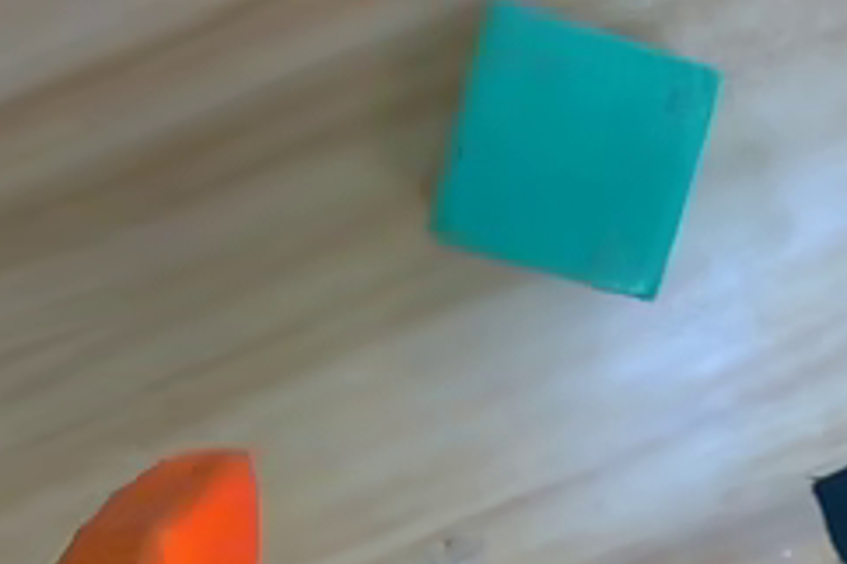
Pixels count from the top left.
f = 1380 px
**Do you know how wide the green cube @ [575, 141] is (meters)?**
about 0.041 meters

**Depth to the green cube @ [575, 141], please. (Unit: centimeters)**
about 22.5 centimeters

